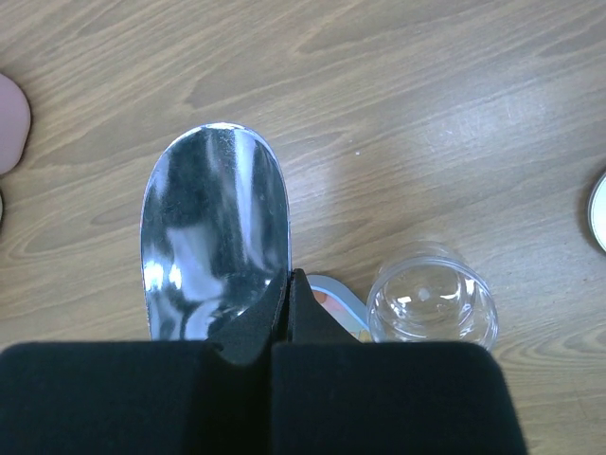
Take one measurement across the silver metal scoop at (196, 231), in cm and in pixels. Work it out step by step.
True size ≈ 5.4 cm
Edges: (141, 234), (289, 228)
Size in pixels = √((289 − 141)² + (234 − 228)²) = 148 px
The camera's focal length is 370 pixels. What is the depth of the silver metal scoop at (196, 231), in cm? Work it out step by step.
Depth = focal length × true size ÷ size in pixels = 370 × 5.4 ÷ 148 = 13.5 cm
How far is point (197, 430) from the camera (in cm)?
3.8
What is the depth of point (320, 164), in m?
0.304
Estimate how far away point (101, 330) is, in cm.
38.4
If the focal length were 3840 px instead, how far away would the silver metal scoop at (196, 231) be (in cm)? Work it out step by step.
Depth = focal length × true size ÷ size in pixels = 3840 × 5.4 ÷ 148 = 140.1 cm
